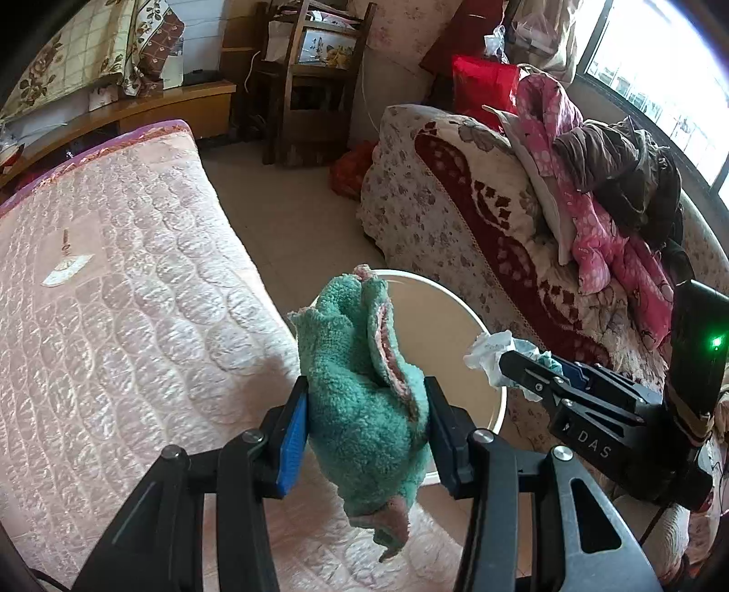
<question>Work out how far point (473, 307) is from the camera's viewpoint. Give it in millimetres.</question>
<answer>about 646 millimetres</answer>
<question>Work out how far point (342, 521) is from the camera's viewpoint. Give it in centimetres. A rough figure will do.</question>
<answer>about 12 centimetres</answer>
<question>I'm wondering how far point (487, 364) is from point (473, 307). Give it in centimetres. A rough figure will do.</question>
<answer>about 49 centimetres</answer>
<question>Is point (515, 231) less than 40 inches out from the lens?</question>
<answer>yep</answer>
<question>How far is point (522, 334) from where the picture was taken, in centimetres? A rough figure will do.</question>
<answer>about 54 centimetres</answer>
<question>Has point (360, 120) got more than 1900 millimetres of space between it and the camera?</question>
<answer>nope</answer>
